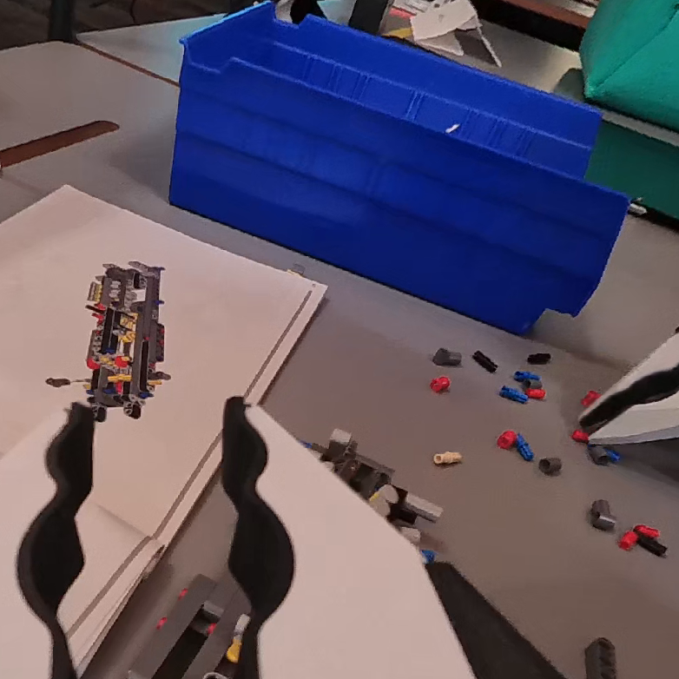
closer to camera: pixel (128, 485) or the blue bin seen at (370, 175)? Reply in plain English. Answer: In this photo, of pixel (128, 485) and the blue bin seen at (370, 175), the one closer to the camera is pixel (128, 485).
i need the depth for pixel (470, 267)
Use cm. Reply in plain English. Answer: From the viewpoint of this photo, pixel (470, 267) is 50.7 cm away.
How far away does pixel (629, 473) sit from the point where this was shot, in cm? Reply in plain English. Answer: Pixel (629, 473) has a depth from the camera of 42.7 cm.
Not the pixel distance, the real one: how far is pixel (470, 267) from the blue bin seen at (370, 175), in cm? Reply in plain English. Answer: The distance from pixel (470, 267) to the blue bin seen at (370, 175) is 8.8 cm.
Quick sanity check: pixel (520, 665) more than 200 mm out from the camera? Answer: no
